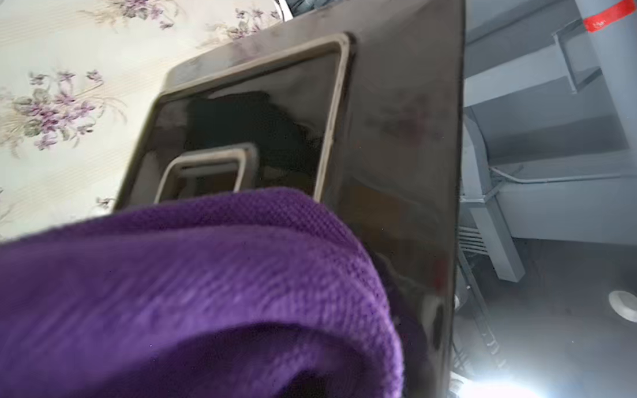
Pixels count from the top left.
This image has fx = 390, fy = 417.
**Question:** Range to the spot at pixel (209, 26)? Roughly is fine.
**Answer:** 77cm from the camera.

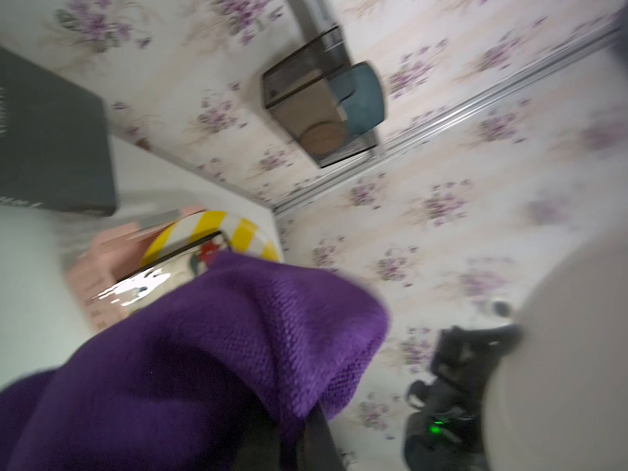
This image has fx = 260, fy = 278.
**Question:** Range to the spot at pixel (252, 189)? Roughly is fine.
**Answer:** 81cm from the camera.

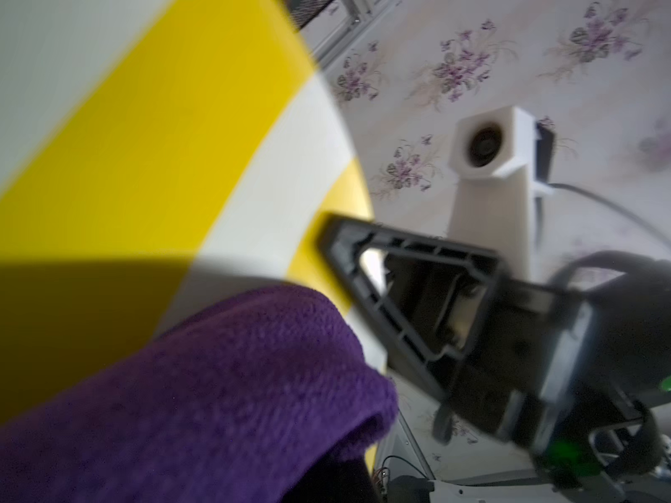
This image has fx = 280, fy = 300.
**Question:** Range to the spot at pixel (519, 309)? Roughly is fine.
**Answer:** 12cm from the camera.

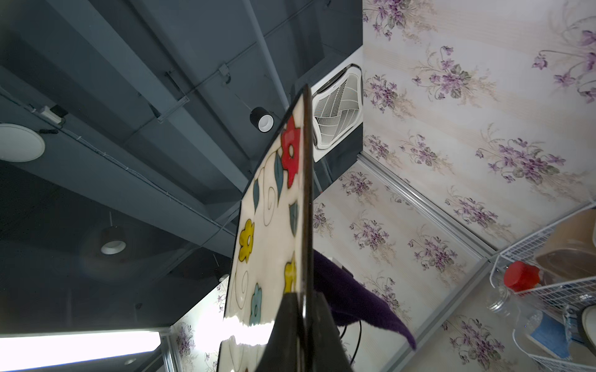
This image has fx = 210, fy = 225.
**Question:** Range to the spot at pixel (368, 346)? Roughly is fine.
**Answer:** 64cm from the camera.

